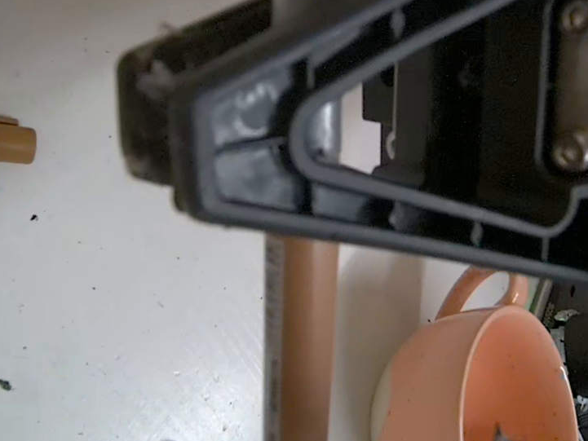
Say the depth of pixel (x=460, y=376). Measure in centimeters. Approximately 25.0 cm
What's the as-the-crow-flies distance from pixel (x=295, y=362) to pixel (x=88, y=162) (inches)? Approximately 7.0 in
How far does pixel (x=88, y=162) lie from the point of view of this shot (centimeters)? Approximately 23.6 cm
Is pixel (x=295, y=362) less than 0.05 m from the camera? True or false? False
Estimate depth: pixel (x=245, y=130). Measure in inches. Approximately 2.5 in
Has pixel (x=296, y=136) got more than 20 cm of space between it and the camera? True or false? False
